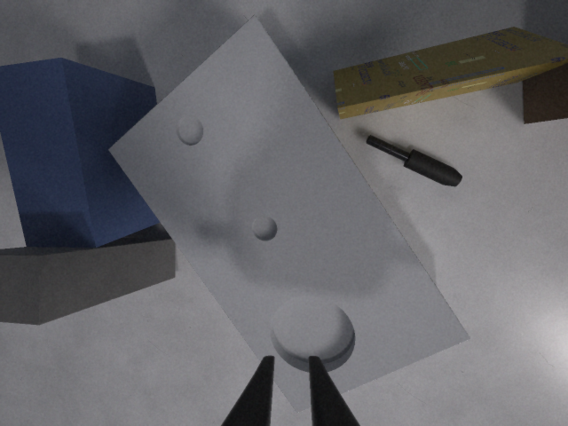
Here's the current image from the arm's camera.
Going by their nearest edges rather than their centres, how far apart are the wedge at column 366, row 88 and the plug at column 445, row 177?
0.6 inches

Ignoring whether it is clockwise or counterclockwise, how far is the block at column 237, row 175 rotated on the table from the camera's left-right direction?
55°

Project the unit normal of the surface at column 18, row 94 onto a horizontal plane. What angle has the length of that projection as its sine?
0°

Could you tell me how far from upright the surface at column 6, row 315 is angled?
78°

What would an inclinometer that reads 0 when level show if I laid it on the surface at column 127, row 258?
90°

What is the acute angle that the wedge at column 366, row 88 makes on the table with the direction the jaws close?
9°

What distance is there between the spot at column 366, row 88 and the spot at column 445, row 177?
3.1 inches

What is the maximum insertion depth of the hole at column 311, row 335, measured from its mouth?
0.3 inches

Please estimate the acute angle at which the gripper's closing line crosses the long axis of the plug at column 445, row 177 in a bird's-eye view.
26°

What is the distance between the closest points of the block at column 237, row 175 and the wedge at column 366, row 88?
0.3 inches

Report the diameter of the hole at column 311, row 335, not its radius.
2.0 inches

